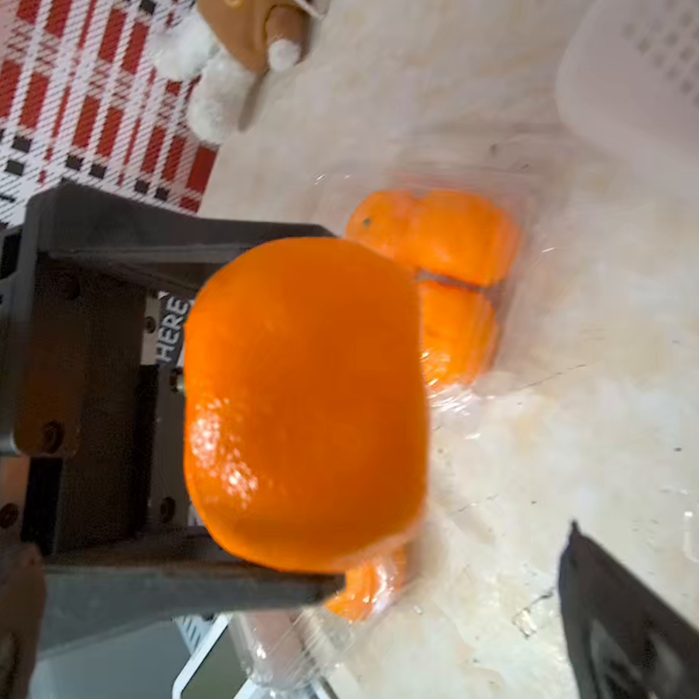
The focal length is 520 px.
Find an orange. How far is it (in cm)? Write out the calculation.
Position in the image: (305, 414)
Endpoints: (187, 405), (426, 405)
Size in the image = 426 − 187 = 239 px
True size ≈ 4.6 cm
Depth = focal length × true size / size in the image = 520 × 4.6 / 239 = 10.0 cm
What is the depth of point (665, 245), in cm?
30.7
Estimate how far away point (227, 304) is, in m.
0.105
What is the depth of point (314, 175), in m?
0.575
